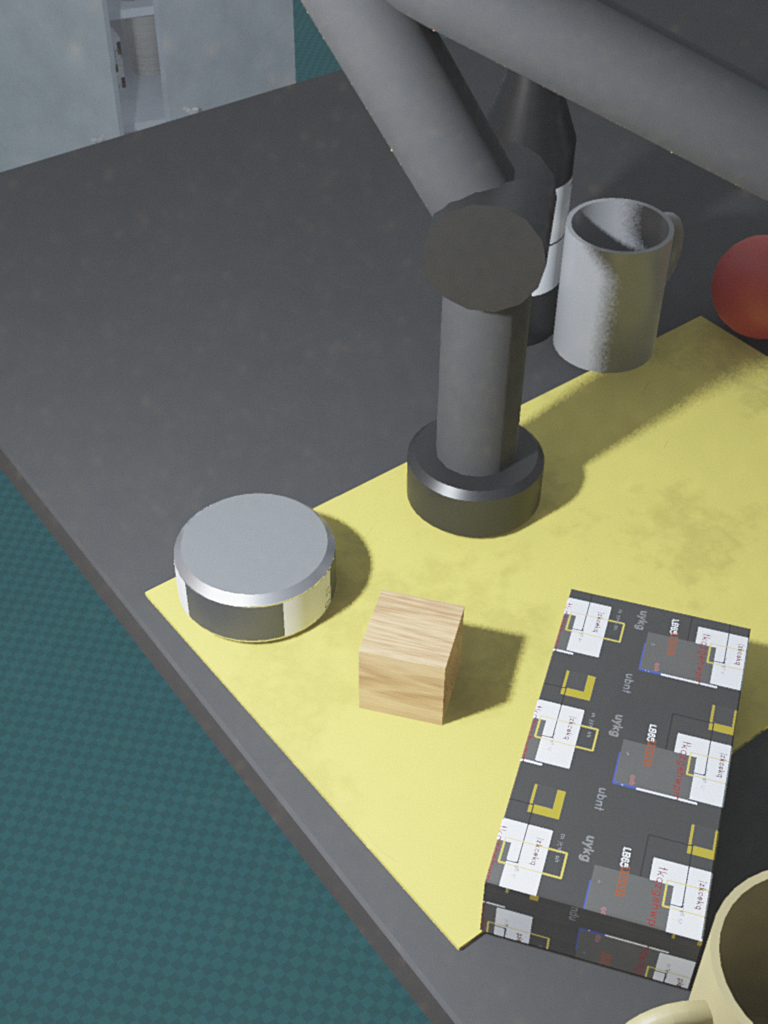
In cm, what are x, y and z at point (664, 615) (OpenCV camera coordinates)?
(13.9, 5.1, 67.4)

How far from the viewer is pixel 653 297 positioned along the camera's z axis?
2.810 ft

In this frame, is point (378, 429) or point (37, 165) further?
point (37, 165)

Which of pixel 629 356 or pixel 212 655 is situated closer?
pixel 212 655

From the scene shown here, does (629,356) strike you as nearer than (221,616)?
No

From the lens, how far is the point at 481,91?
1190 millimetres

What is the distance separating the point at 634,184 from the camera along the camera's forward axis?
1072mm

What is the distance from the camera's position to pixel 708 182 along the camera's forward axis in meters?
1.075

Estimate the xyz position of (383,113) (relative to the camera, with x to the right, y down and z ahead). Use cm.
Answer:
(0.0, -18.2, 62.3)

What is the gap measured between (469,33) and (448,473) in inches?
9.84

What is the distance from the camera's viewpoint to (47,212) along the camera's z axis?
3.393ft

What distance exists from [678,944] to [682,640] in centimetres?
16.0

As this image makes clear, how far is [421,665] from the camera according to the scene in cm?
64.6

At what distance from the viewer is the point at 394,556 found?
2.491 ft

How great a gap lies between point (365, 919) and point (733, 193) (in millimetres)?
686

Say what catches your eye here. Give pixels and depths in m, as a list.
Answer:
- box (621, 789): 0.597 m
- can (255, 567): 0.703 m

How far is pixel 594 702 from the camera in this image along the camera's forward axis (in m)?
0.633

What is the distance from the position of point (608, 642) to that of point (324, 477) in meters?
0.225
